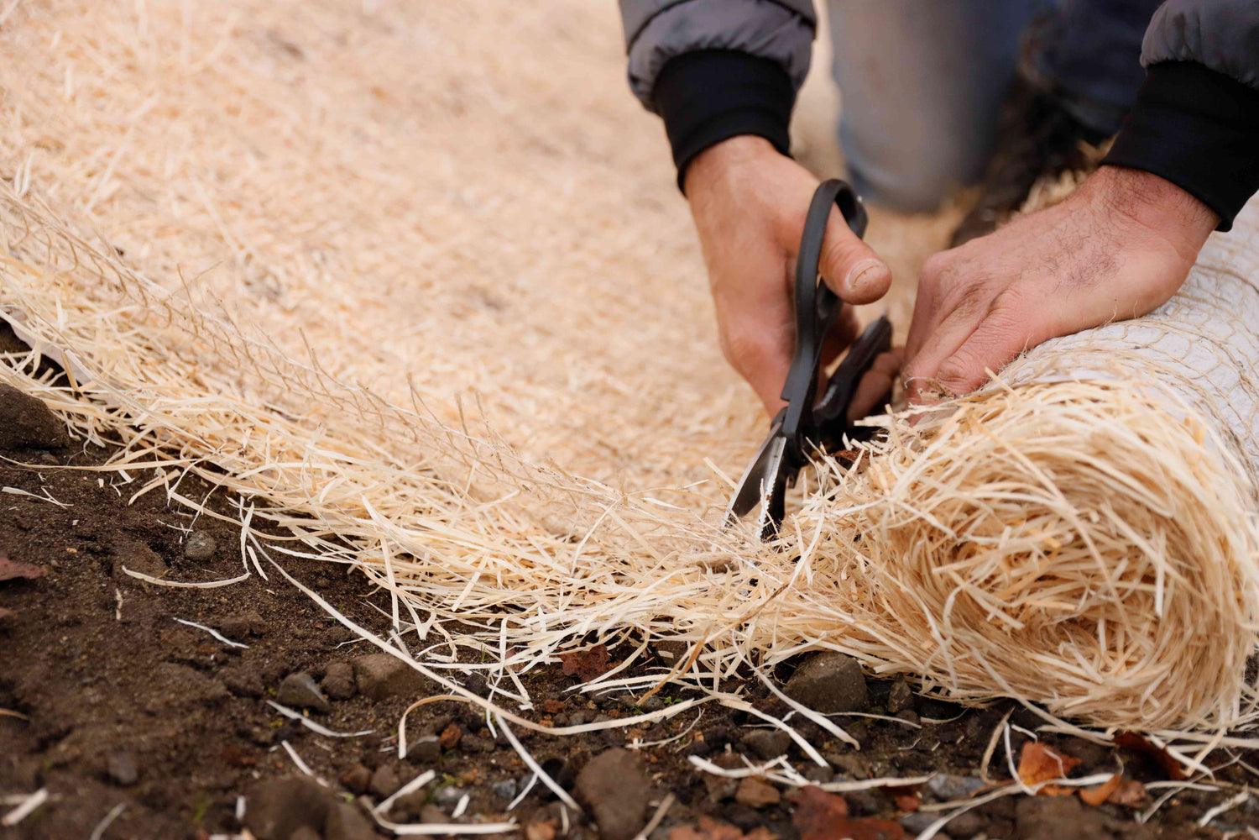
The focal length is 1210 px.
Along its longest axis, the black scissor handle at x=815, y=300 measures 136 millimetres.
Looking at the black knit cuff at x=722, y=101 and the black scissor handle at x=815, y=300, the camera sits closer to the black scissor handle.
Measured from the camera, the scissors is 584 millimetres away.
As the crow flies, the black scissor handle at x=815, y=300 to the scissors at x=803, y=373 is 39 millimetres.
